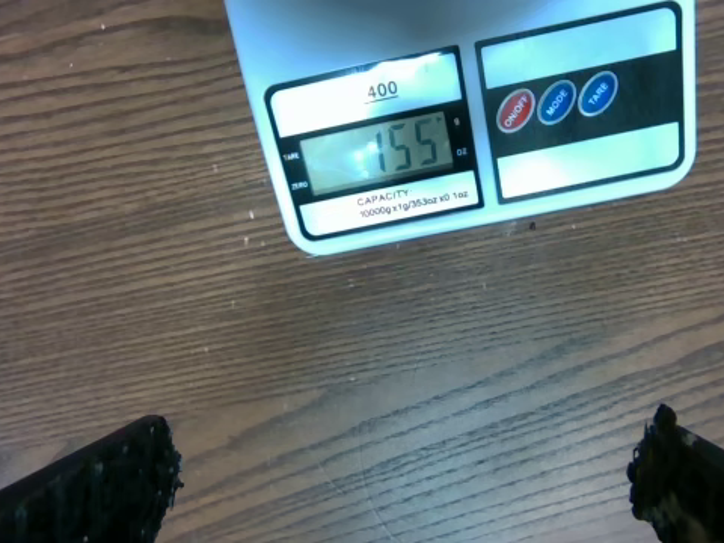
the scale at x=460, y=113 forward separation from the gripper tips along the tool axis: 0.106m
forward gap from the jaw tips along the tool axis to the display: 0.104m
Up or down in image to aim the jaws at the scale: up
in-plane offset from the tool axis to the display: left: 0.016m, then up: 0.033m
the scale sideways correction: right: 0.016m
